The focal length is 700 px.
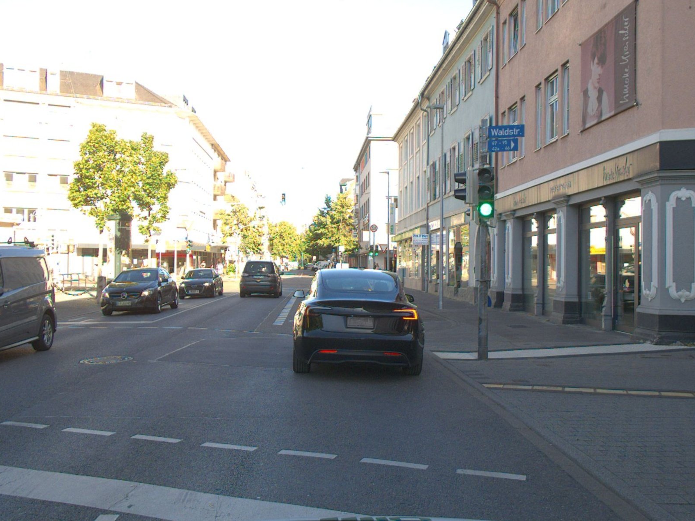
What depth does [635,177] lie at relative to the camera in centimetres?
1458

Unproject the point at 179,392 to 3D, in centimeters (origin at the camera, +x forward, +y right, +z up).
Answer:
(856, -205, -153)

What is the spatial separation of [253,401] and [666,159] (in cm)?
976

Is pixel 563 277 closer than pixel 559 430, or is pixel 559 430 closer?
pixel 559 430

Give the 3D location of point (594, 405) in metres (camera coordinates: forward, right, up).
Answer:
(7.85, 2.74, -1.54)

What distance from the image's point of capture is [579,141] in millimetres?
18001

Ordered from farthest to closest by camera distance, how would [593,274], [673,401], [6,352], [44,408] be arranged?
[593,274] → [6,352] → [673,401] → [44,408]

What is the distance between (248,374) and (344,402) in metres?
2.46

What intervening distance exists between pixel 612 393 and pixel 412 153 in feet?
136

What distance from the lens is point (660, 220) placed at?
13.8 metres

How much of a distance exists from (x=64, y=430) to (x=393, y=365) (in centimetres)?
397

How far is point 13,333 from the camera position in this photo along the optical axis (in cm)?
1091

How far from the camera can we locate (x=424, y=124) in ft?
142

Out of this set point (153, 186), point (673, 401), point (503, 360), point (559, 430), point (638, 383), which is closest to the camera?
point (559, 430)

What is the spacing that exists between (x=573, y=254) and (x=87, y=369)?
13009 mm

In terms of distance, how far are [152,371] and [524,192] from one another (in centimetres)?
1529

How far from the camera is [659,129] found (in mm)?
13895

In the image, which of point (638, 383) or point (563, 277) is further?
point (563, 277)

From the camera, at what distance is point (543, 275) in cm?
2150

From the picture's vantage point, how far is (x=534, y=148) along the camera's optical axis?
21640 millimetres

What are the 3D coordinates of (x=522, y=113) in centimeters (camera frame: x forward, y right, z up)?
(2309, 575, 462)

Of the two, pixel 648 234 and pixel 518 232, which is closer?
pixel 648 234

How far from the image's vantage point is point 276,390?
29.0 ft
